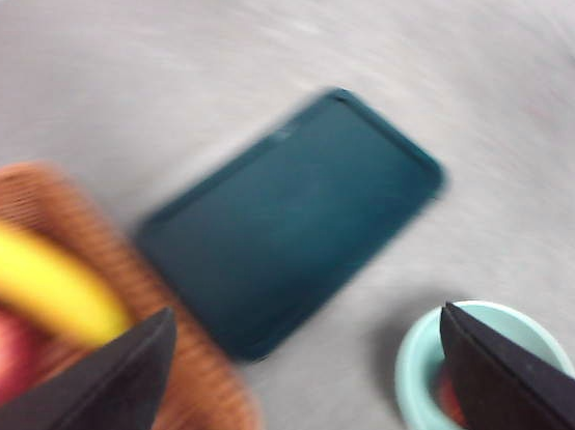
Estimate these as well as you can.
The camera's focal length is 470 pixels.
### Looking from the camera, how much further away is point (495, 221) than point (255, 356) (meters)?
0.06 meters.

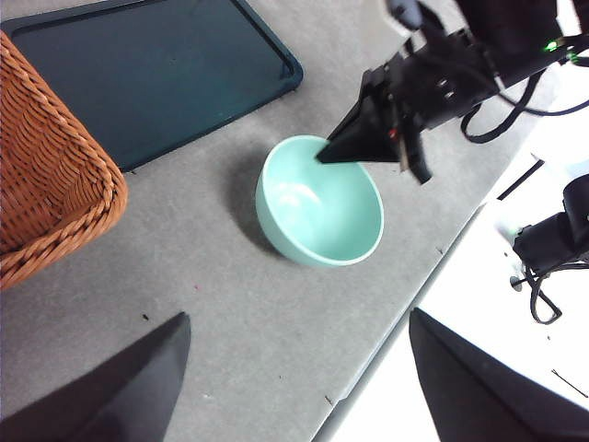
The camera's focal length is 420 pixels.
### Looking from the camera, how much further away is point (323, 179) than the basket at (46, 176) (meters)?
0.11 meters.

